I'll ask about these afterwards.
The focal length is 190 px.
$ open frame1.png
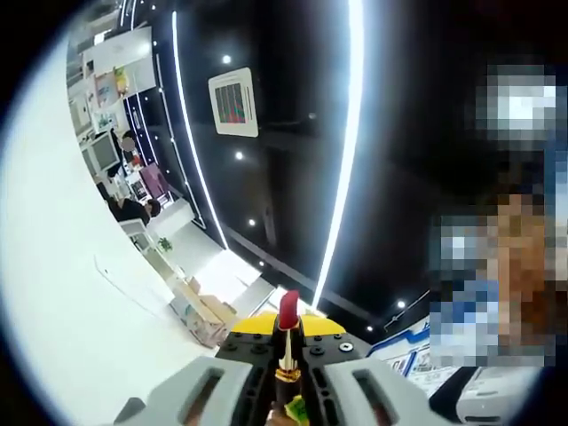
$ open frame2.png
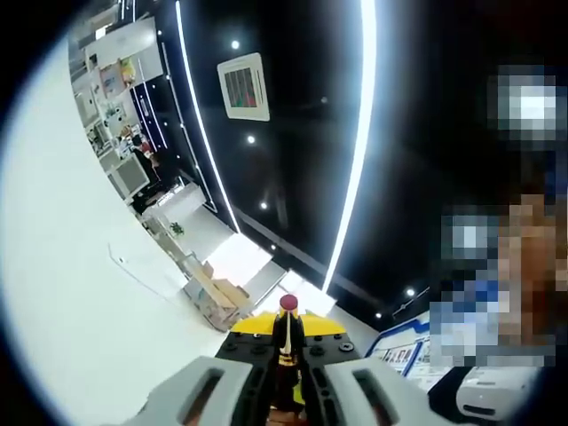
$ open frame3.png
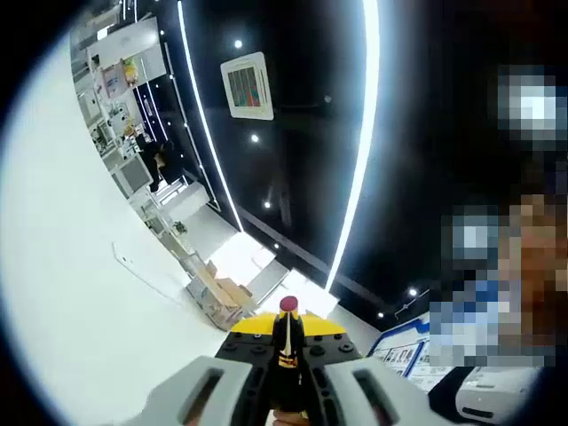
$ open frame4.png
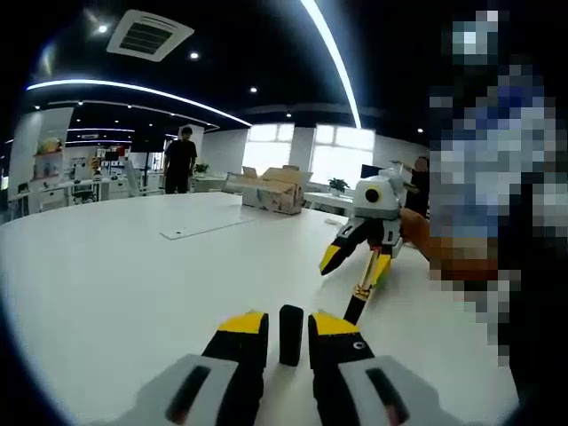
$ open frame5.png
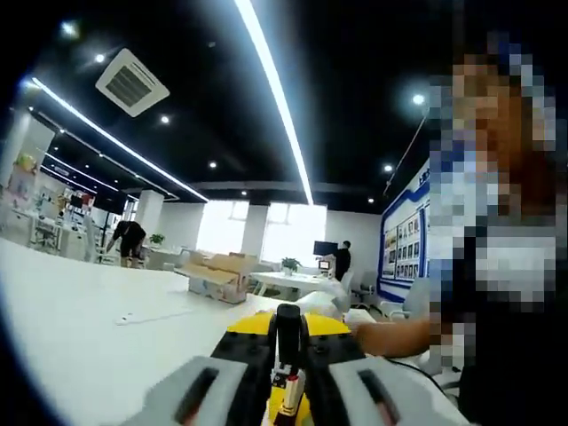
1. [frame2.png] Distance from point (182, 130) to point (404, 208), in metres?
5.48
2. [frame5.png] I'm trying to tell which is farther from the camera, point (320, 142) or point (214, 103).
point (320, 142)
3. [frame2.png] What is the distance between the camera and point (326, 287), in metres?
4.40
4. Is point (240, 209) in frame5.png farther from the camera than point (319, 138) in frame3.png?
yes
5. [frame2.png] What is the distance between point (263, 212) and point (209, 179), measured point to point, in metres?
2.06
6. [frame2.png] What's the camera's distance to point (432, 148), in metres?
1.39
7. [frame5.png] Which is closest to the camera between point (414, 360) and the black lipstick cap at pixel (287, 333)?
black lipstick cap at pixel (287, 333)
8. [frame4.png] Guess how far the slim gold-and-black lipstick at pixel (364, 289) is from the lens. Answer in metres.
0.16
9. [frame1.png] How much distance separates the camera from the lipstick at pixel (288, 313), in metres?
0.09
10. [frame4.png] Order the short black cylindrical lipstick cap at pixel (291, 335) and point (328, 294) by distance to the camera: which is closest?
short black cylindrical lipstick cap at pixel (291, 335)
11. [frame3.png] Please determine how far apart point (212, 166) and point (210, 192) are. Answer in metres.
1.28
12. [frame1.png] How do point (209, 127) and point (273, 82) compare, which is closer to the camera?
point (273, 82)
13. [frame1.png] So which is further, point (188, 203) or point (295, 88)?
point (188, 203)
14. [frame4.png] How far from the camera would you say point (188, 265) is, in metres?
0.24
